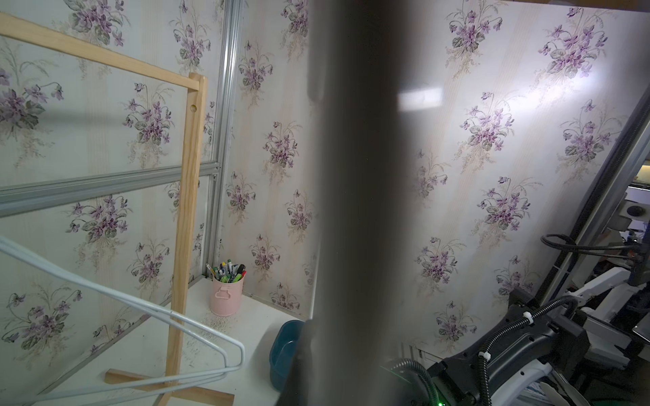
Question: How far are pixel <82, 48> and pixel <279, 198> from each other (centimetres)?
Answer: Just about 60.7cm.

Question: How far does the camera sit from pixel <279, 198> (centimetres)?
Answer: That's 77.8cm.

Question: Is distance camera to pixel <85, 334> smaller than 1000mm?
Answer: yes

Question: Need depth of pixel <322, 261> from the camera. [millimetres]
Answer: About 146mm from the camera.

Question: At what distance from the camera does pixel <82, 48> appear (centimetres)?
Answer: Close to 18.3cm.

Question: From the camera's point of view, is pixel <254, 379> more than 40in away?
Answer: no

